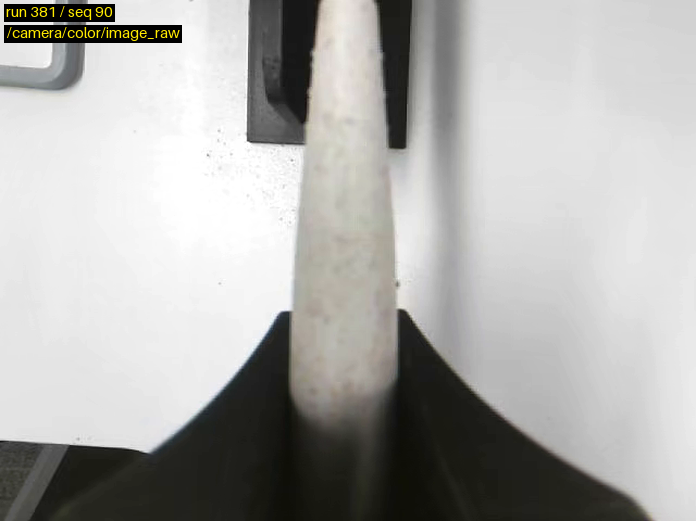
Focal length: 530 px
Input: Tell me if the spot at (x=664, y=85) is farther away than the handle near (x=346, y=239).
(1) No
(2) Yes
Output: (2) Yes
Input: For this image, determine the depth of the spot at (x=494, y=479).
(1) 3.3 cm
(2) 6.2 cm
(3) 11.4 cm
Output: (2) 6.2 cm
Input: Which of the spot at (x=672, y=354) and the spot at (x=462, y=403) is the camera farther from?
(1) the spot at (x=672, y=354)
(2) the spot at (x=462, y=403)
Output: (1) the spot at (x=672, y=354)
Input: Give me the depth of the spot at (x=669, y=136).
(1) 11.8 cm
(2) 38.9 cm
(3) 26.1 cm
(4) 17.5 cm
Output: (3) 26.1 cm
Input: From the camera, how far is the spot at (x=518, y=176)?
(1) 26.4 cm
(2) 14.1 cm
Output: (1) 26.4 cm
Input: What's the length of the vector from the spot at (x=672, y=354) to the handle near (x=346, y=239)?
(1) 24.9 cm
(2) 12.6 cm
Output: (1) 24.9 cm
